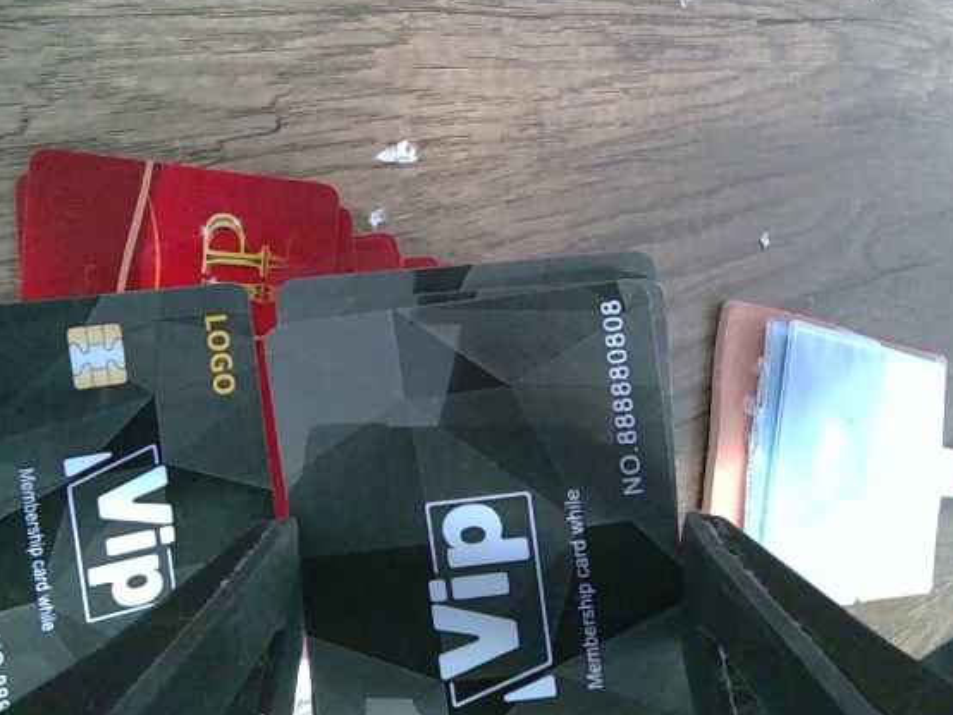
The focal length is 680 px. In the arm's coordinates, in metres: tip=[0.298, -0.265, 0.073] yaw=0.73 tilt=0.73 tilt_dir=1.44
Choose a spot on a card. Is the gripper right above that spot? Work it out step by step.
Card: at (479, 475)
Where the gripper would land: (493, 558)
Error right in the image ≈ -0.002 m
Error up in the image ≈ 0.013 m
Image right, in the arm's axes = (cos(yaw), sin(yaw)) = (cos(0.73), sin(0.73)) = (0.745, 0.667)
Image up, in the arm's axes = (-sin(yaw), cos(yaw)) = (-0.667, 0.745)
Move = error right × image right + error up × image up = -0.002 × (0.745, 0.667) + 0.013 × (-0.667, 0.745) = (-0.010, 0.008) m
Target = tip + move = (0.298, -0.265) + (-0.010, 0.008) = (0.288, -0.257) m
Distance to move = √((-0.010)² + 0.008²) = 0.013 m
Lined up (within 0.02 m)? 0.013 < 0.02, so yes
